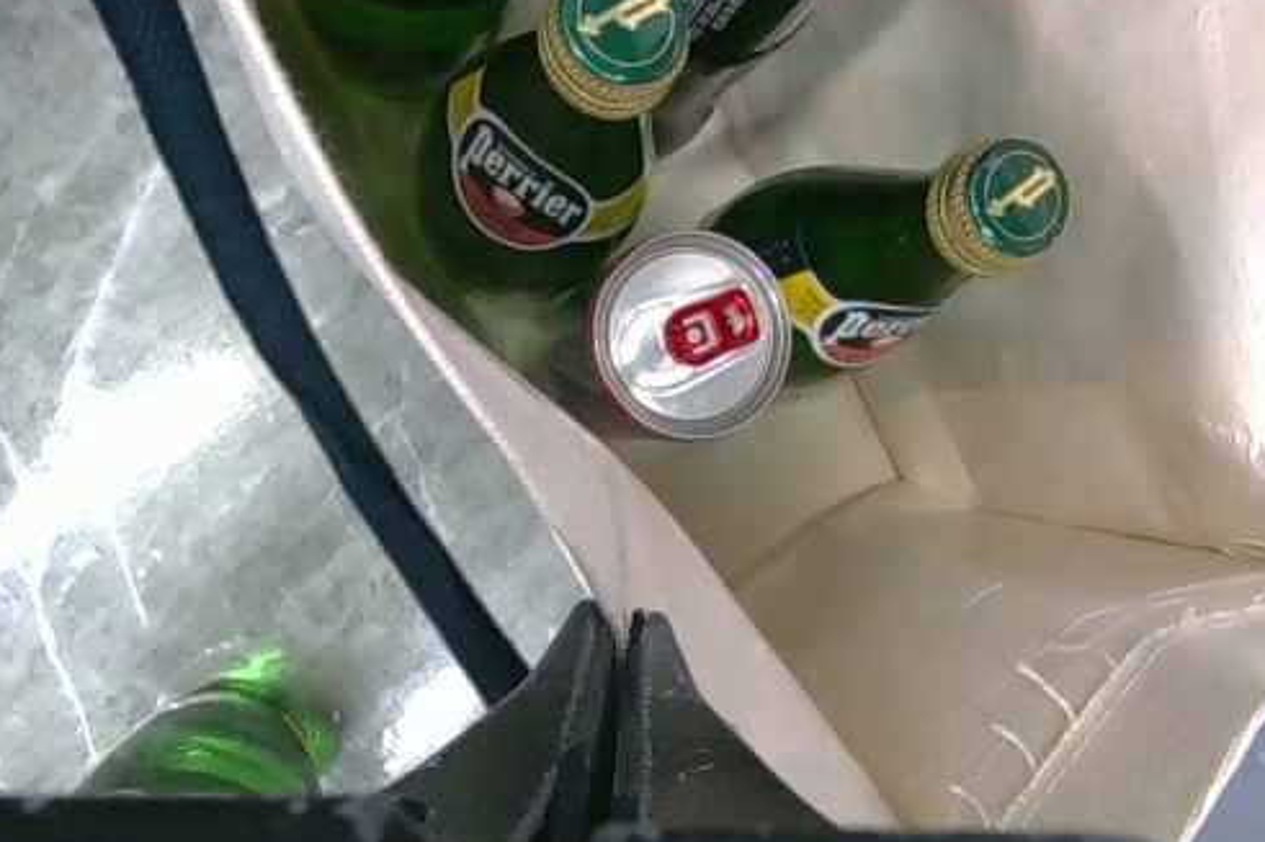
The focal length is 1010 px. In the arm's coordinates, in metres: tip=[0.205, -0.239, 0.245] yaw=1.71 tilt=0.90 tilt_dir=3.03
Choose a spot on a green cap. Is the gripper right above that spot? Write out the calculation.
Green cap: at (617, 27)
Going straight down, the gripper lands at: (472, 544)
Error right in the image ≈ 0.007 m
Error up in the image ≈ 0.108 m
Image right, in the arm's axes = (cos(yaw), sin(yaw)) = (cos(1.71), sin(1.71)) = (-0.139, 0.990)
Image up, in the arm's axes = (-sin(yaw), cos(yaw)) = (-0.990, -0.139)
Move = error right * image right + error up * image up = 0.007 * (-0.139, 0.990) + 0.108 * (-0.990, -0.139) = (-0.108, -0.008) m
Goal = tip + move = (0.205, -0.239) + (-0.108, -0.008) = (0.097, -0.247) m
Distance to move = sqrt((-0.108)^2 + (-0.008)^2) = 0.108 m
Lined up (within 0.02 m)? 0.108 >= 0.02, so no
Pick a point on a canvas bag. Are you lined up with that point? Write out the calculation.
Canvas bag: at (1013, 580)
Going straight down, the gripper lands at: (472, 544)
Error right in the image ≈ 0.119 m
Error up in the image ≈ -0.001 m
Image right, in the arm's axes = (cos(yaw), sin(yaw)) = (cos(1.71), sin(1.71)) = (-0.139, 0.990)
Image up, in the arm's axes = (-sin(yaw), cos(yaw)) = (-0.990, -0.139)
Move = error right * image right + error up * image up = 0.119 * (-0.139, 0.990) + (-0.001) * (-0.990, -0.139) = (-0.016, 0.118) m
Goal = tip + move = (0.205, -0.239) + (-0.016, 0.118) = (0.189, -0.121) m
Distance to move = sqrt((-0.016)^2 + 0.118^2) = 0.119 m
Lined up (within 0.02 m)? 0.119 >= 0.02, so no
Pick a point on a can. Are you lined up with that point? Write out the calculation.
Can: at (681, 338)
Going straight down, the gripper lands at: (472, 544)
Error right in the image ≈ 0.037 m
Error up in the image ≈ 0.058 m
Image right, in the arm's axes = (cos(yaw), sin(yaw)) = (cos(1.71), sin(1.71)) = (-0.139, 0.990)
Image up, in the arm's axes = (-sin(yaw), cos(yaw)) = (-0.990, -0.139)
Move = error right * image right + error up * image up = 0.037 * (-0.139, 0.990) + 0.058 * (-0.990, -0.139) = (-0.063, 0.029) m
Goal = tip + move = (0.205, -0.239) + (-0.063, 0.029) = (0.142, -0.210) m
Distance to move = sqrt((-0.063)^2 + 0.029^2) = 0.069 m
Lined up (within 0.02 m)? 0.069 >= 0.02, so no
